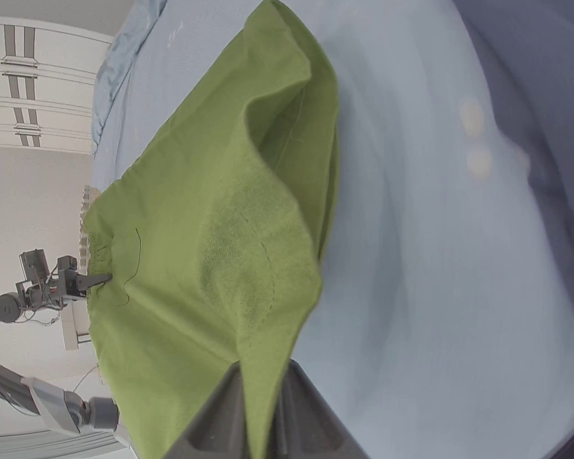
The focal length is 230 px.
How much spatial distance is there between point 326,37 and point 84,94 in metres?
1.89

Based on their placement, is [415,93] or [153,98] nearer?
[415,93]

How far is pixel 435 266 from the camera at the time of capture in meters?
0.09

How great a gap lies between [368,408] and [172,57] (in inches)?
18.04

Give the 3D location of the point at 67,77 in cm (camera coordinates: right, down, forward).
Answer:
(-131.5, -98.2, 91.8)

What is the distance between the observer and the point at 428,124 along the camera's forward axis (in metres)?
0.09

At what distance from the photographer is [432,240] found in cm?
8.9

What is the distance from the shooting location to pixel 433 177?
8.9cm

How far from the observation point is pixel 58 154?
5.689 feet

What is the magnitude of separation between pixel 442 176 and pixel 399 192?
19 millimetres

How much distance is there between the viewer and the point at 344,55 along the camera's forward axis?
0.12 meters

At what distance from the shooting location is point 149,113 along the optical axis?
335mm

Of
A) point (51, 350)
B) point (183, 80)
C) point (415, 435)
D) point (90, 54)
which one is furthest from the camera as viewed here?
point (51, 350)

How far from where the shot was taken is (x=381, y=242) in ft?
0.34

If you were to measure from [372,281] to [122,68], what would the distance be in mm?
906

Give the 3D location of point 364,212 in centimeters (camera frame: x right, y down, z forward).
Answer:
(3.7, -0.8, 10.9)

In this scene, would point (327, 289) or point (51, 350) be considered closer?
point (327, 289)

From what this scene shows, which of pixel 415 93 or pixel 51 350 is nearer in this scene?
pixel 415 93

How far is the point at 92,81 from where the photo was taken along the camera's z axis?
104.4 cm

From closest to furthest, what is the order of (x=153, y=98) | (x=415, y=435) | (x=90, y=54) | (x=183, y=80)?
(x=415, y=435) → (x=183, y=80) → (x=153, y=98) → (x=90, y=54)

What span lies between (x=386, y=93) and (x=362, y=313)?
105mm

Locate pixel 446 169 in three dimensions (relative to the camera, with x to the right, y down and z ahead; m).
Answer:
(0.065, -0.025, 0.086)

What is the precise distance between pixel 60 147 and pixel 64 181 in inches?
16.44
